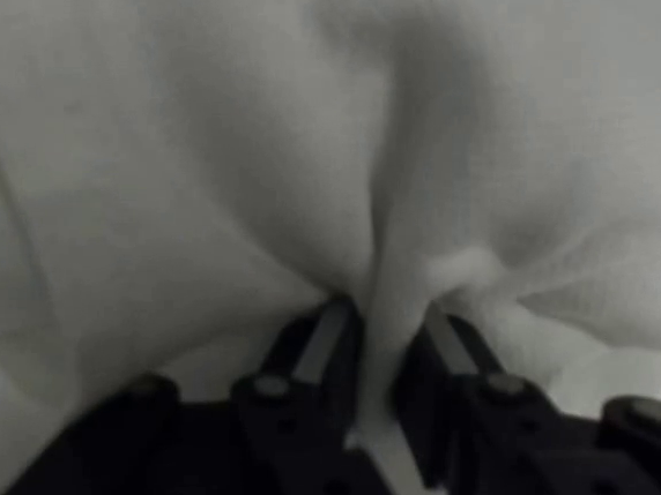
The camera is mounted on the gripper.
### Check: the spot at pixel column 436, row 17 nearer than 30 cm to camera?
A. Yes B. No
A

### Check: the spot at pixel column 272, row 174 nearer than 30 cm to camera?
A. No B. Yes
B

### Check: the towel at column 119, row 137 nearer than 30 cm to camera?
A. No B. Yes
B

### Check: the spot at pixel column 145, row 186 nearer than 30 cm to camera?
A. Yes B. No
A

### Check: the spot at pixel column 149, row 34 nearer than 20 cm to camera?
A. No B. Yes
B

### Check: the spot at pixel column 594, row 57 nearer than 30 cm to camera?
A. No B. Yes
B

